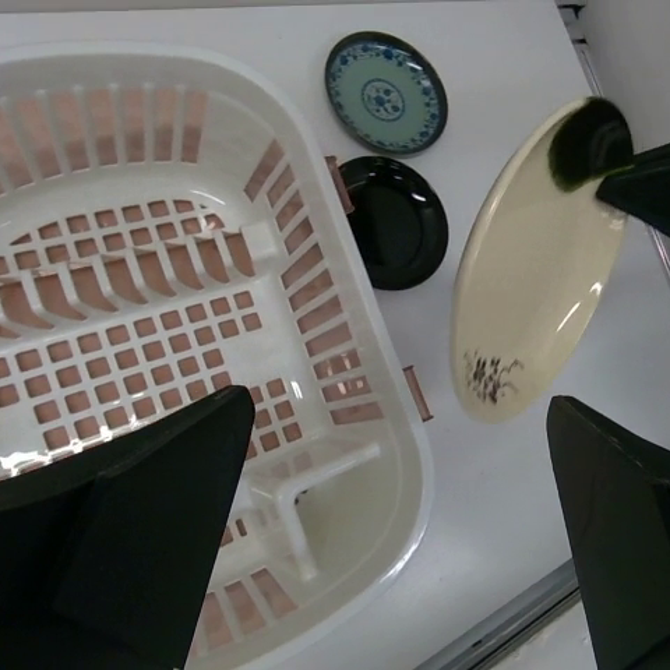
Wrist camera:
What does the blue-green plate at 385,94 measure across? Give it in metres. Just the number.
0.149
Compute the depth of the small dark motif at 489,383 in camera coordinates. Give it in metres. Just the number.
0.256
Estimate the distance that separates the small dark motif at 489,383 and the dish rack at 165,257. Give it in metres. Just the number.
0.318
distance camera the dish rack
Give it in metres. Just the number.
0.445
